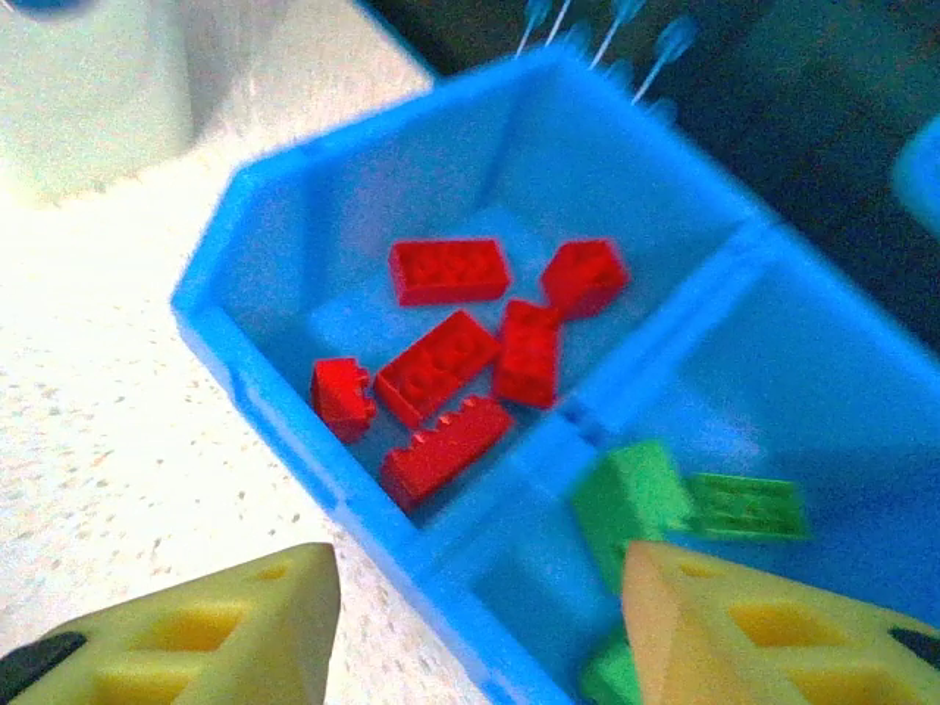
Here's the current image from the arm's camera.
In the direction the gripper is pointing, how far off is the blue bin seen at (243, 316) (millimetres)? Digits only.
177
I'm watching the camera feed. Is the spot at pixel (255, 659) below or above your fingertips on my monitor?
Below.
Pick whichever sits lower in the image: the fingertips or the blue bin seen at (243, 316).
The fingertips.
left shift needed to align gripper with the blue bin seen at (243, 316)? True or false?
True.
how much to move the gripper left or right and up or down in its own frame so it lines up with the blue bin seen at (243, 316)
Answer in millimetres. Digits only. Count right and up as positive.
(-108, -27)
